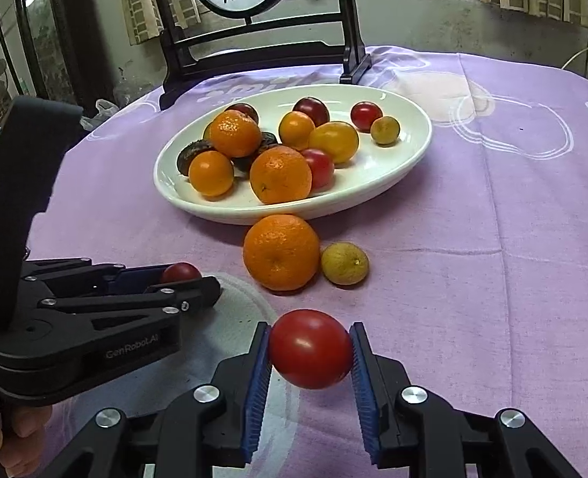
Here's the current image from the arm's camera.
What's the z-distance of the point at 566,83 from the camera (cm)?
34.4 centimeters.
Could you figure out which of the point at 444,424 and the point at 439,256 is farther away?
The point at 439,256.
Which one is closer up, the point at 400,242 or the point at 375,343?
The point at 375,343.
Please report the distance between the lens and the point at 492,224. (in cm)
20.4 centimeters.
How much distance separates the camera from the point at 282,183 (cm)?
21.6 centimeters.
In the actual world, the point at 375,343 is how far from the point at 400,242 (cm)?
7.6 centimeters.
